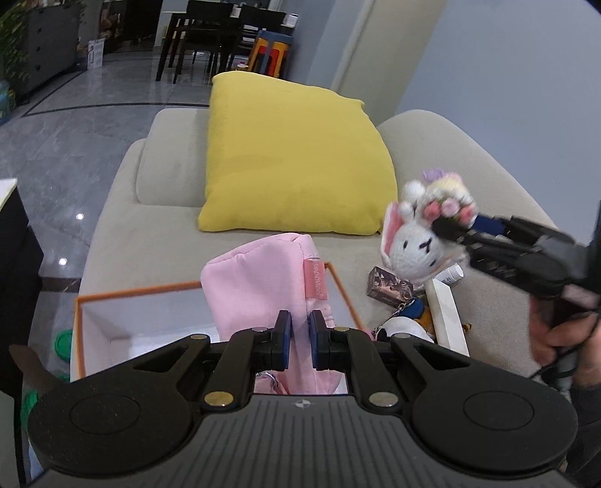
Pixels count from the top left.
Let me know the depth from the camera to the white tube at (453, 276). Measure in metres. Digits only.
0.457
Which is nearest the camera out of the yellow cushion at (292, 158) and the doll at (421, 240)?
doll
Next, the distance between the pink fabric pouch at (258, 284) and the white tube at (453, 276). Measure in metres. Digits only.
0.422
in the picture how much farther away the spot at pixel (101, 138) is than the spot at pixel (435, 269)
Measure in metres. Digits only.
0.957
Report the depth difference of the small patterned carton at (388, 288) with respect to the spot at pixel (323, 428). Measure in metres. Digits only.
0.413
